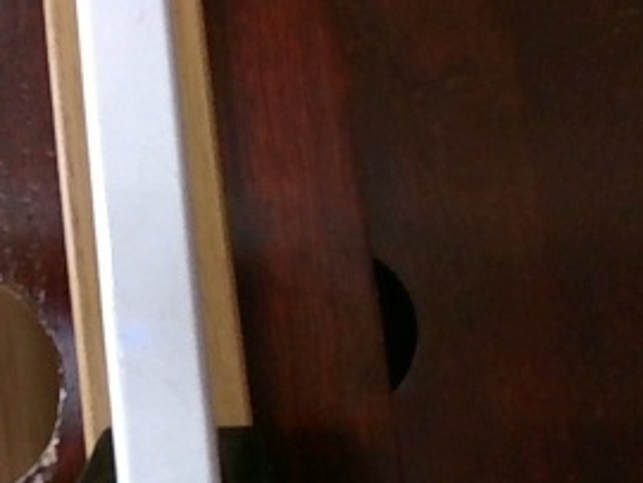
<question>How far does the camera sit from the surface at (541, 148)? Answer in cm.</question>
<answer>23.6 cm</answer>
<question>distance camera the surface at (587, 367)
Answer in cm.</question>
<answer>23.7 cm</answer>
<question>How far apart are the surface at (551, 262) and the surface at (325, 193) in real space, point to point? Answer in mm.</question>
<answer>89 mm</answer>
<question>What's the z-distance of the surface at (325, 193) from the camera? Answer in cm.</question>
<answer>16.8 cm</answer>
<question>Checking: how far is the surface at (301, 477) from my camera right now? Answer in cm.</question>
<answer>16.6 cm</answer>
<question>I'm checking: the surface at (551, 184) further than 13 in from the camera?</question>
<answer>no</answer>
